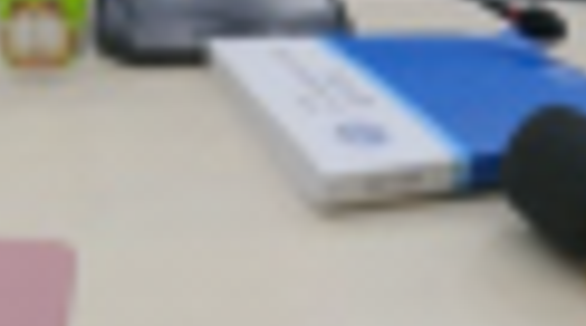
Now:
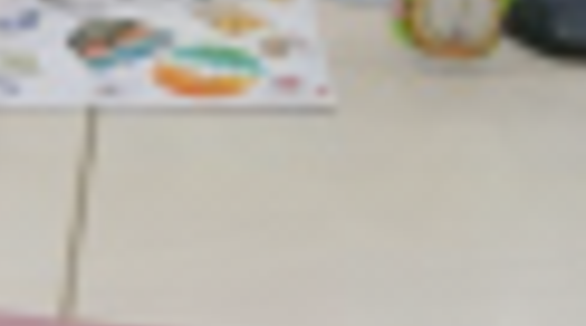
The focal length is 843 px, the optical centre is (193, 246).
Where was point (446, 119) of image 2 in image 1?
[21, 110]
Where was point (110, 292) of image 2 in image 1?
out of view
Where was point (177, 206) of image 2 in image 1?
out of view
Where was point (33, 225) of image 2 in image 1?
out of view
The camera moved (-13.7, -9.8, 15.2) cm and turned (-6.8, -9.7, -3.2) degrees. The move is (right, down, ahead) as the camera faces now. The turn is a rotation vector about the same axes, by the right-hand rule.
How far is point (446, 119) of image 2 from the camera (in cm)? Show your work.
Same point in image 1: (21, 110)
Lens distortion: too large to triangulate
Estimated depth ≈ 39.2 cm
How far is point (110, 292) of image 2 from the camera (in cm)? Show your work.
Same point in image 1: out of view, so can't triangulate
Estimated depth ≈ 30.6 cm
